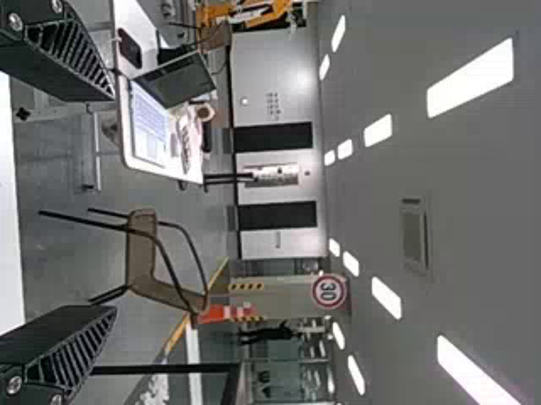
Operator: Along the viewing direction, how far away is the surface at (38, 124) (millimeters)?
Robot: Roughly 1730 millimeters
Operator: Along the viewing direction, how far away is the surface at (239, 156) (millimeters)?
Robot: Roughly 8351 millimeters
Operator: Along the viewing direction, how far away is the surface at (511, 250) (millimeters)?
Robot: Roughly 2607 millimeters
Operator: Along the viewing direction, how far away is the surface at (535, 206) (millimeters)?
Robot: Roughly 2348 millimeters
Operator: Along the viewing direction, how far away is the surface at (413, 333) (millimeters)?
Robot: Roughly 4507 millimeters
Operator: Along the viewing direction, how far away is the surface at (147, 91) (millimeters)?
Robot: Roughly 1241 millimeters
